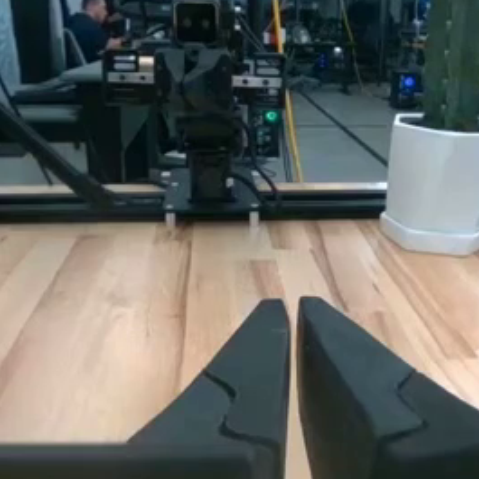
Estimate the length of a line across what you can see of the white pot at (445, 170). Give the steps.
Physical size ≈ 13.4 cm
Edge pixels: (439, 252), (454, 133)
Apparent size = √((454 − 439)² + (252 − 133)²) = 120 px
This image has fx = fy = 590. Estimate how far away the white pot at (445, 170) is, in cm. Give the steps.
Distance = focal length × physical size / apparent size = 590 × 13.4 / 120 = 65.9 cm
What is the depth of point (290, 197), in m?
0.814
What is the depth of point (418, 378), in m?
0.073
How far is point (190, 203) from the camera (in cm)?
75.8
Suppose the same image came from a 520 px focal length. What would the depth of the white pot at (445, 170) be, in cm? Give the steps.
Distance = focal length × physical size / apparent size = 520 × 13.4 / 120 = 58.1 cm
